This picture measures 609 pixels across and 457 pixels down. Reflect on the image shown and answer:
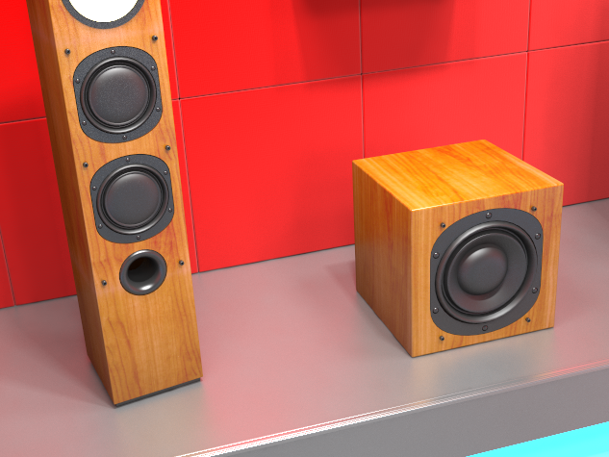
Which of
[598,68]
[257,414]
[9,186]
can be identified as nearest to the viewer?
[257,414]

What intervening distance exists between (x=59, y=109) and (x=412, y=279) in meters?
0.82

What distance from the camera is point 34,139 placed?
2098mm

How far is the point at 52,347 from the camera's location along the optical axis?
6.70 feet

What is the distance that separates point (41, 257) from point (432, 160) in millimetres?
1038

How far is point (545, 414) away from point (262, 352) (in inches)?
25.0

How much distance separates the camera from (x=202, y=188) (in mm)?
2284

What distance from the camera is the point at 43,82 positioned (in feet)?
5.52

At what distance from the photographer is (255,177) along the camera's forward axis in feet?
7.61

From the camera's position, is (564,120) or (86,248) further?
(564,120)

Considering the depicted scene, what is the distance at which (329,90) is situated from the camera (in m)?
2.29

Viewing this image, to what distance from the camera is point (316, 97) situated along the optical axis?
229 centimetres

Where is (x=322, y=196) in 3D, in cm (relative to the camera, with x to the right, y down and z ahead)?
(5, -9, 241)

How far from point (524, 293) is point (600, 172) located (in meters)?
0.89

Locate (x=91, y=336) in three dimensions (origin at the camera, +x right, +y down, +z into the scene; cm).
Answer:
(-47, 24, 186)

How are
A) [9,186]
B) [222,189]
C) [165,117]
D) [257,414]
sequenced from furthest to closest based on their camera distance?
[222,189] > [9,186] > [257,414] > [165,117]

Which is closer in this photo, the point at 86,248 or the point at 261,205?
the point at 86,248

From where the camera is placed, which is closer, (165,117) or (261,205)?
(165,117)

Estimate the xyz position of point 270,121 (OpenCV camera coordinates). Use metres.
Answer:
(-0.09, -0.29, 2.27)

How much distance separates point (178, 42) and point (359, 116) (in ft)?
1.78

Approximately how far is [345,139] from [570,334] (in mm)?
784

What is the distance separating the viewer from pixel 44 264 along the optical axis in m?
2.23

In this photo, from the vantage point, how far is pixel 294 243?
2433mm
